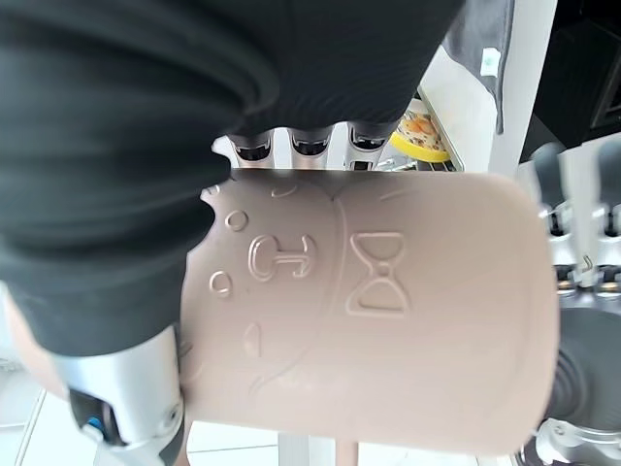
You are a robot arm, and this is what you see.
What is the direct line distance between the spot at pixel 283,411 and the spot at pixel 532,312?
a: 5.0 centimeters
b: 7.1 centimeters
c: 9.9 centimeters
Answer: b: 7.1 centimeters
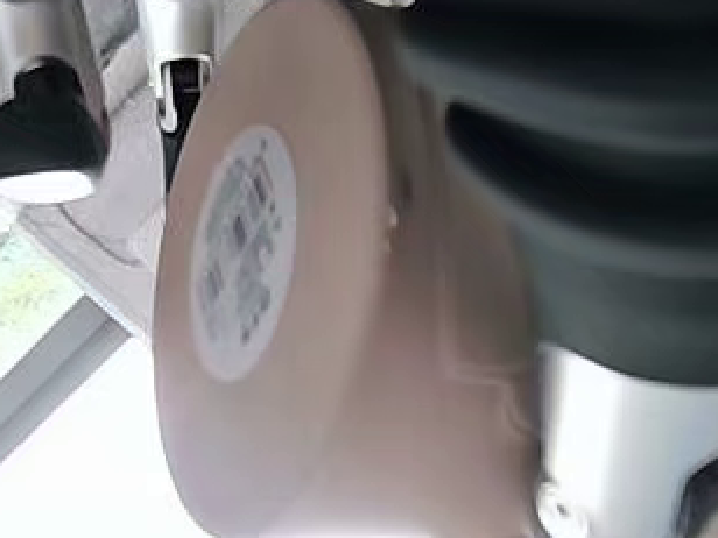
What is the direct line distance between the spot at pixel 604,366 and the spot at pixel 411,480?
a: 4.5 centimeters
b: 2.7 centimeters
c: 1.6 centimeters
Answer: b: 2.7 centimeters
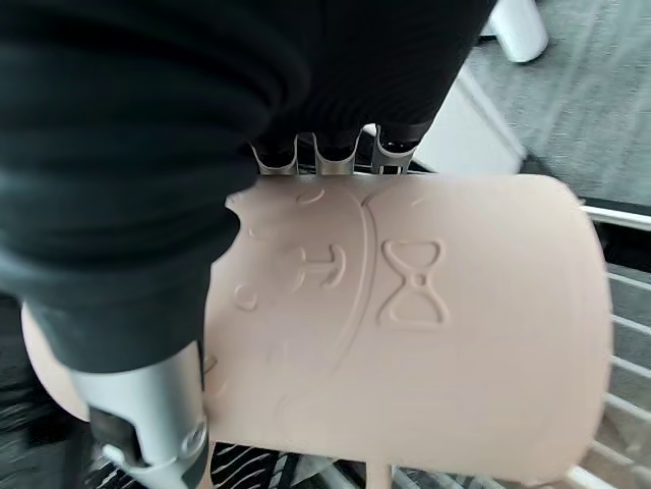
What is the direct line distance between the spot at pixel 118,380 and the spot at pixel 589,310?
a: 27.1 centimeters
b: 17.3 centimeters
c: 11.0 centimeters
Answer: c: 11.0 centimeters
